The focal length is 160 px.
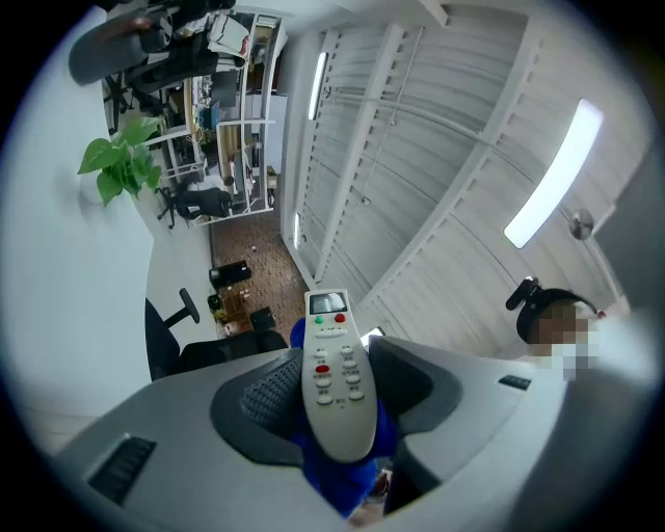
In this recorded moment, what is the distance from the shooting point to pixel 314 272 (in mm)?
4802

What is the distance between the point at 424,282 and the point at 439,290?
0.220m

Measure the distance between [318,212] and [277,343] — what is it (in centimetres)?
317.8

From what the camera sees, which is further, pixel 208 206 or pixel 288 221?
pixel 288 221

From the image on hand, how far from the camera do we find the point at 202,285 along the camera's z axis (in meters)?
2.676

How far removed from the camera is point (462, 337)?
62.00 inches

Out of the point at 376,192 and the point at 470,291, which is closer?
the point at 470,291

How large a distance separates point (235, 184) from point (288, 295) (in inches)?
119.16

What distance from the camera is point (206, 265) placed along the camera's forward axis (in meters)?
3.360

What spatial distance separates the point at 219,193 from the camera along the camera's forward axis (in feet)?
5.645

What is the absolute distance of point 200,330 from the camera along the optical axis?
1.883m

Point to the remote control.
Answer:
[336, 391]

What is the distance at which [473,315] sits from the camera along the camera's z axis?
142.5cm

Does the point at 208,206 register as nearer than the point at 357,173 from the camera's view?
Yes

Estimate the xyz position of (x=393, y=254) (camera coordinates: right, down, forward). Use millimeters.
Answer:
(857, -125, 2210)

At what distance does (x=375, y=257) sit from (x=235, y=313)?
11.201 feet

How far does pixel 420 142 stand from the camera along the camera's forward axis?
4.439 feet

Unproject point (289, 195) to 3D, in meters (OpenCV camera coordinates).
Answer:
(-1.254, -1.846, 4.039)
